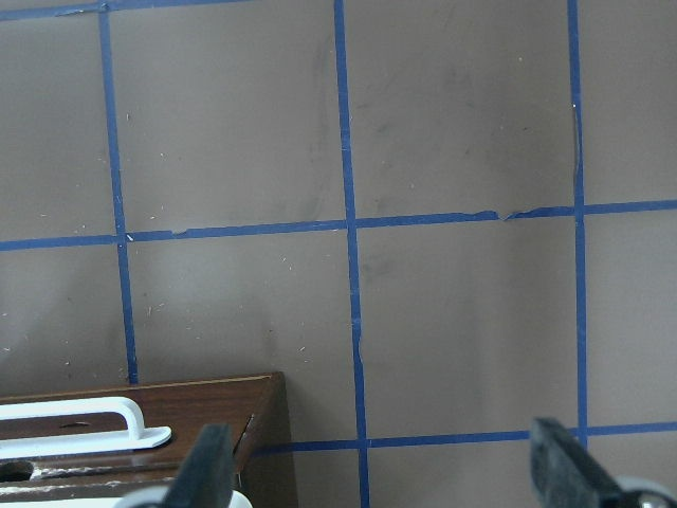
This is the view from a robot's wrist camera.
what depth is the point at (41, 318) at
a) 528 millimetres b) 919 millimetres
a)

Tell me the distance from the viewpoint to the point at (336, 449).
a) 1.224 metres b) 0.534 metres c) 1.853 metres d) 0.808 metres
b)

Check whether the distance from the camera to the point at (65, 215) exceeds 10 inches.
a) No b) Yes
b)

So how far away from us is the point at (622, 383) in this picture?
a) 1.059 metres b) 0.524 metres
b)

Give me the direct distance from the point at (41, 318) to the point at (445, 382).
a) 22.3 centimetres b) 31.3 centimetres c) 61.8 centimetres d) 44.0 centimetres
d)

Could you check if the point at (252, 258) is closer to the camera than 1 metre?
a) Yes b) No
a)

